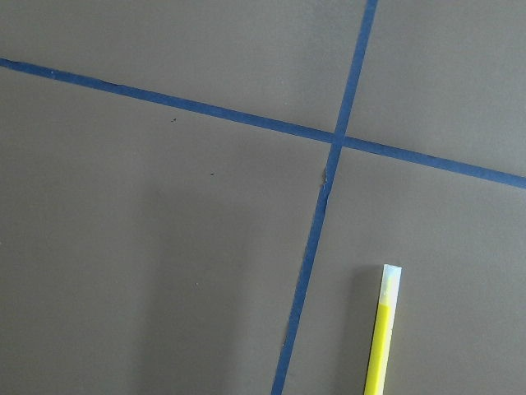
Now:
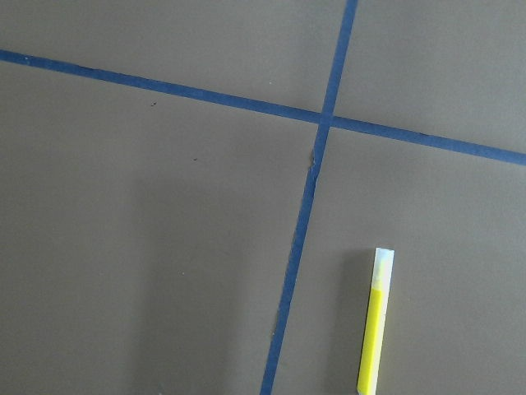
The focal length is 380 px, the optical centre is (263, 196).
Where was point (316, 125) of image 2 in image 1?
[329, 145]
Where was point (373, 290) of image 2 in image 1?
[380, 305]
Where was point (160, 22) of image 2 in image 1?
[182, 42]
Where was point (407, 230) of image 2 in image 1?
[414, 247]
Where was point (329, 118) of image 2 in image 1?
[342, 138]
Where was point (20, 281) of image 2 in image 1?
[38, 288]
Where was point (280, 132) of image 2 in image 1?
[294, 150]
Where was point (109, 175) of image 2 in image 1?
[128, 187]
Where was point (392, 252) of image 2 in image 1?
[400, 269]
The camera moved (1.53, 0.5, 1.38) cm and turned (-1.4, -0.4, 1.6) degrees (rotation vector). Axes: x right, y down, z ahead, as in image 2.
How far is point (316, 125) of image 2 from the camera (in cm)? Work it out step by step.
Same point in image 1: (329, 145)
Lens distortion: small
With the camera's turn undone = (329, 145) rotated by (1.4, 0.4, -1.6) degrees = (330, 134)
Parallax in x = 330 - 316 = 14 px
Pixels from centre = 330 - 263 = 67 px
Depth = (focal length · move right - pixels from centre · move ahead) / parallax = (380 · 1.53 - 67 · 1.38) / 14 = (581.4 - 92.46) / 14 = 488.94 / 14 = 34.9 cm
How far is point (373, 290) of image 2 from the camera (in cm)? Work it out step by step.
Same point in image 1: (380, 305)
Lens distortion: small
With the camera's turn undone = (380, 305) rotated by (1.4, 0.4, -1.6) degrees = (385, 292)
Parallax in x = 385 - 373 = 12 px
Pixels from centre = 385 - 263 = 122 px
Depth = (focal length · move right - pixels from centre · move ahead) / parallax = (380 · 1.53 - 122 · 1.38) / 12 = (581.4 - 168.36) / 12 = 413.04 / 12 = 34.4 cm
